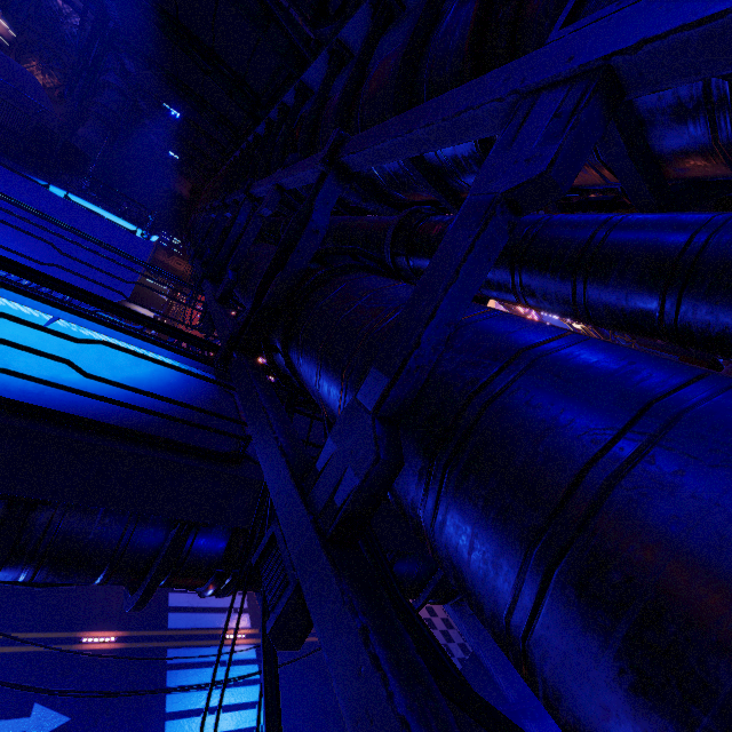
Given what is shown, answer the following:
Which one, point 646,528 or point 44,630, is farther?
point 44,630

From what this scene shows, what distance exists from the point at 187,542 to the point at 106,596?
15599mm

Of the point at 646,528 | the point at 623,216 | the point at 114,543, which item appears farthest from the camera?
the point at 114,543

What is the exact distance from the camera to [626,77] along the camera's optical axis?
1248 mm

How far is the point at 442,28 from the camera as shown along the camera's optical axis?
3.07 meters

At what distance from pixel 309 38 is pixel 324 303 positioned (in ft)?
22.1

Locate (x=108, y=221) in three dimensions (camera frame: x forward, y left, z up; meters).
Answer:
(15.12, 10.65, 5.98)

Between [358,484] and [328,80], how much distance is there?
6.49 metres

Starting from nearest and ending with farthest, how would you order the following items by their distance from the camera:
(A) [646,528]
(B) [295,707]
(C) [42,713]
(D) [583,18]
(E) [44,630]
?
(A) [646,528] → (D) [583,18] → (C) [42,713] → (E) [44,630] → (B) [295,707]

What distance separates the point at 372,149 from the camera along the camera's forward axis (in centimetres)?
276

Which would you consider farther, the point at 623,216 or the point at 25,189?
the point at 25,189

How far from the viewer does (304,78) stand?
6941 mm

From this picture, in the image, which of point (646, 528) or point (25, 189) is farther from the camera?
point (25, 189)

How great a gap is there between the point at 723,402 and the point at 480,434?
0.69 meters

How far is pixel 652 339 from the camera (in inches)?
81.6

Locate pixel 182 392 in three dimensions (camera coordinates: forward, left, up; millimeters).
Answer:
(5844, 2931, -429)

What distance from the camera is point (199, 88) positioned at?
12133 mm

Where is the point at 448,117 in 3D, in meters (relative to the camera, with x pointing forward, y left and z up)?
(1.94, -0.44, 1.32)

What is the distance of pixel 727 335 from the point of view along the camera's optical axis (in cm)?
165

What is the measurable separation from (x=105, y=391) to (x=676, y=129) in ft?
19.4

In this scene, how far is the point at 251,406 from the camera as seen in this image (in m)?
2.59

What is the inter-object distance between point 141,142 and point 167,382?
43.7 m

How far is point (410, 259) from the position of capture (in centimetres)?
384
